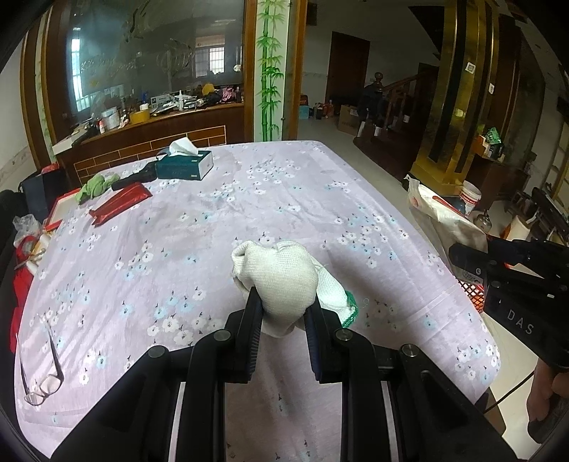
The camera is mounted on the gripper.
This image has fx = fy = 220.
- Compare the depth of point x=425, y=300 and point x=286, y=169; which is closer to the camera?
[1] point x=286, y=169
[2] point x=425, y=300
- 2
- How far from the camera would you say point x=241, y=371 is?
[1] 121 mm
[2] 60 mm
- 2
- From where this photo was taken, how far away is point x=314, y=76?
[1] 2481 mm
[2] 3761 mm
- 2
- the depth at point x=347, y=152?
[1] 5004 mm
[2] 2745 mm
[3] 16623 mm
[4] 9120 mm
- 2
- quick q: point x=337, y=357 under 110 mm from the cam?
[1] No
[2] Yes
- 2
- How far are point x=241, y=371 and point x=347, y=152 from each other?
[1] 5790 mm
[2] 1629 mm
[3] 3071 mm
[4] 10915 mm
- 3
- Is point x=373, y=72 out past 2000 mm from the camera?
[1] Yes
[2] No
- 1
